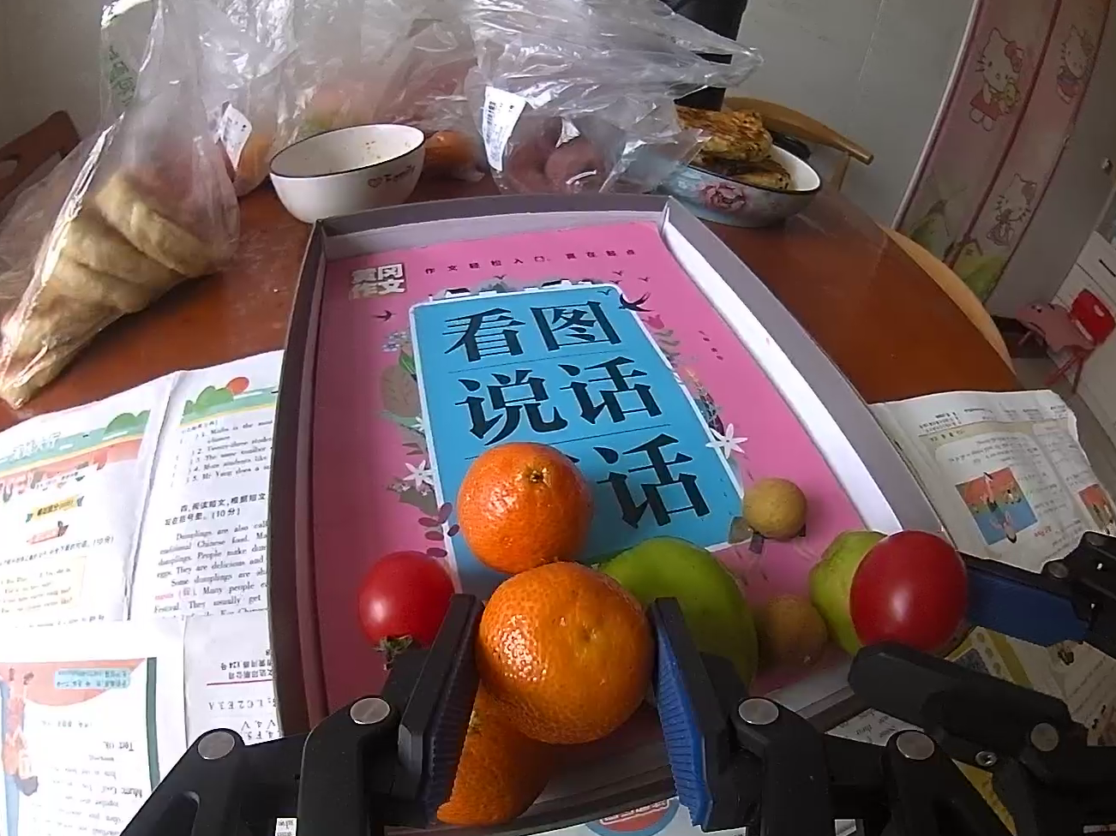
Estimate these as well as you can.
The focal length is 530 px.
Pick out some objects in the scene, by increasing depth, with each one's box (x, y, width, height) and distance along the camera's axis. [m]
- green fruit: [600, 537, 158, 147]; 0.130 m
- green fruit: [809, 530, 76, 125]; 0.154 m
- white bowl: [270, 123, 155, 100]; 0.265 m
- flatbread: [676, 105, 96, 60]; 0.355 m
- flatbread: [727, 158, 66, 33]; 0.375 m

